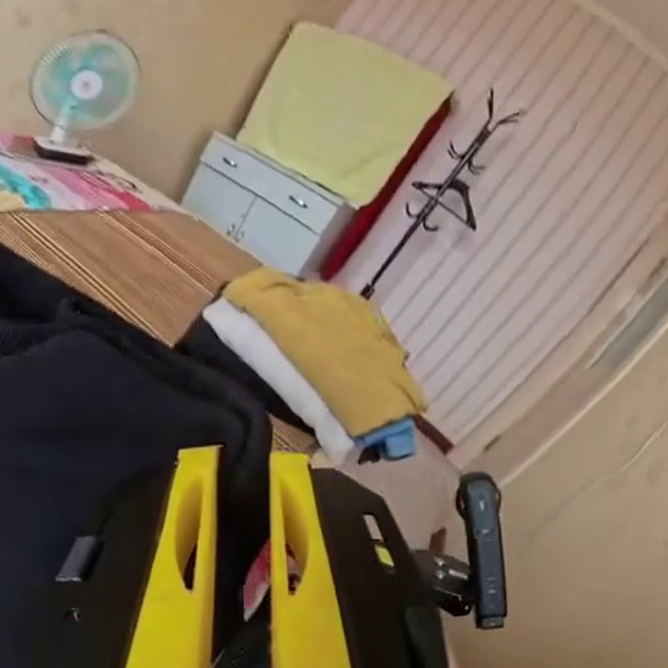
Check whether the distance from the camera to the spot at x=215, y=304 is below 6 feet.
(A) Yes
(B) No
-> A
Camera distance of the spot at x=529, y=399?
(A) 10.1 feet
(B) 16.1 feet
-> A
Range to the spot at x=102, y=119?
(A) 9.8 feet
(B) 5.1 feet
(C) 2.7 feet
-> B
Need depth of the spot at x=148, y=198 from the camera.
(A) 2.9 feet
(B) 5.1 feet
(C) 9.0 feet
-> B
Is the gap between the camera and the spot at x=83, y=271 smaller than 5.6 feet?
(A) Yes
(B) No
-> A
Distance of the spot at x=379, y=188 from the lens?
(A) 9.1 feet
(B) 14.3 feet
-> A
For this image, determine the depth of the spot at x=274, y=380.
(A) 2.6 feet
(B) 5.5 feet
-> A
